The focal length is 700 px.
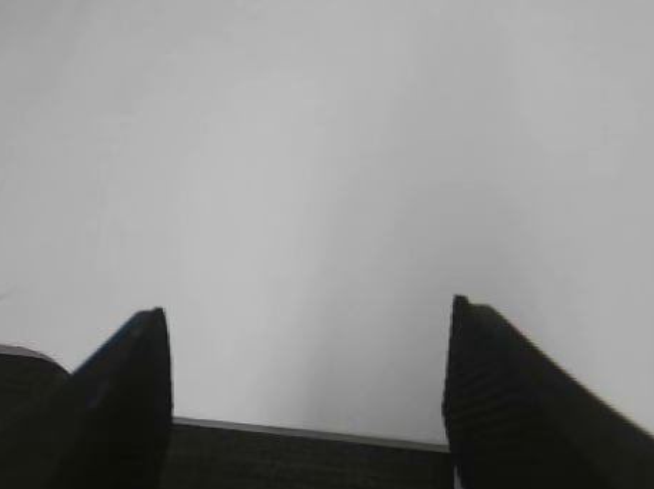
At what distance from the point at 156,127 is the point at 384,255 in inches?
5.87

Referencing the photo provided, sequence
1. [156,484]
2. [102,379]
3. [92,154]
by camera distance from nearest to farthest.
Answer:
[102,379] → [156,484] → [92,154]

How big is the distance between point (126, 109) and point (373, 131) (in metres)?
0.142

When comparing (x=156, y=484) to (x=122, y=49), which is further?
(x=122, y=49)

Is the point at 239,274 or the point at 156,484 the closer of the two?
the point at 156,484

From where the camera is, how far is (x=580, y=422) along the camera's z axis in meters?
0.084

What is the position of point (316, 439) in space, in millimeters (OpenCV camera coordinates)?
(-5, 87, 317)

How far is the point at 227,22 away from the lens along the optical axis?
1.400 ft

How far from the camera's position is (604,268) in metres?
0.350

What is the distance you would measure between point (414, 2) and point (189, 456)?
0.969 ft

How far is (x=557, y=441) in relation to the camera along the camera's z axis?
81mm

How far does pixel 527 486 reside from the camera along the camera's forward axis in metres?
0.088

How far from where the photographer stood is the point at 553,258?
1.156 feet

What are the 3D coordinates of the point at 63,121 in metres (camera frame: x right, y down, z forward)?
(-0.149, -0.070, 0.393)

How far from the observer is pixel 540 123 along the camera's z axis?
1.274 feet

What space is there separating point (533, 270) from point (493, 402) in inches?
10.33

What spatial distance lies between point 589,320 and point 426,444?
99mm

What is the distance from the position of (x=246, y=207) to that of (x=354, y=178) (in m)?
0.060

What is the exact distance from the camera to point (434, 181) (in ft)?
1.223

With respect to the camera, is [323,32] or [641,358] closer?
[641,358]

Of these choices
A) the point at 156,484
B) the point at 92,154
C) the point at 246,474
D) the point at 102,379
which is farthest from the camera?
the point at 92,154

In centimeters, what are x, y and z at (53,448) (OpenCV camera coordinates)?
(-3.0, 2.2, 7.7)

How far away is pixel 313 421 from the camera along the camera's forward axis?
31.9 cm
